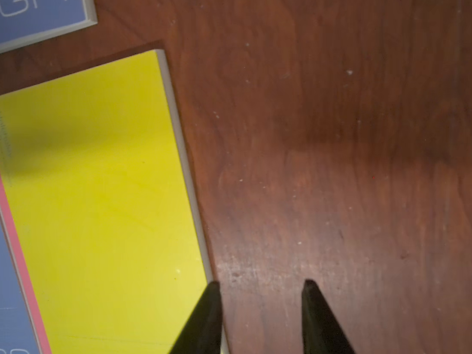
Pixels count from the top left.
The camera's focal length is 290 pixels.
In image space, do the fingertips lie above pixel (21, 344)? Yes.
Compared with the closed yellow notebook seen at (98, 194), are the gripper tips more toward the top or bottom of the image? The gripper tips are closer to the bottom edge than the closed yellow notebook seen at (98, 194).
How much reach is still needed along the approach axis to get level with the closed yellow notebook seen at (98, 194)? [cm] About 7.5 centimetres.
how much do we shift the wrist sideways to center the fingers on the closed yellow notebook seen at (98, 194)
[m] Something like 0.101 metres to the left.
